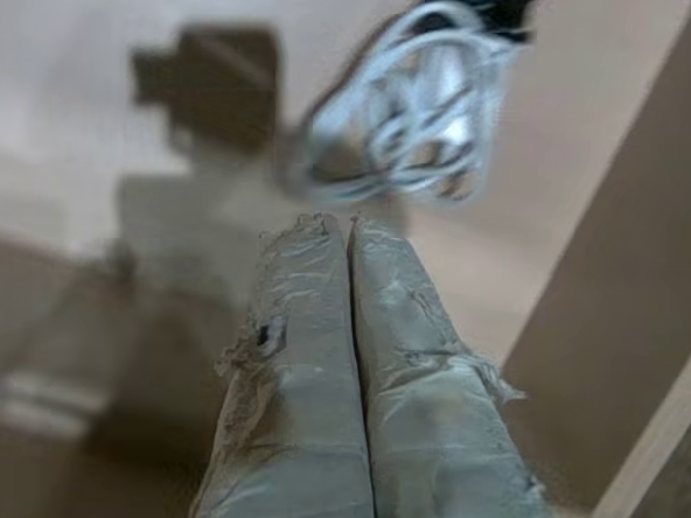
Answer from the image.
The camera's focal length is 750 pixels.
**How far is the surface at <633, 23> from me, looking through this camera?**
376 millimeters

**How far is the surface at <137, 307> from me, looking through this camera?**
366 millimeters

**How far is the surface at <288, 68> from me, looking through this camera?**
355 millimeters

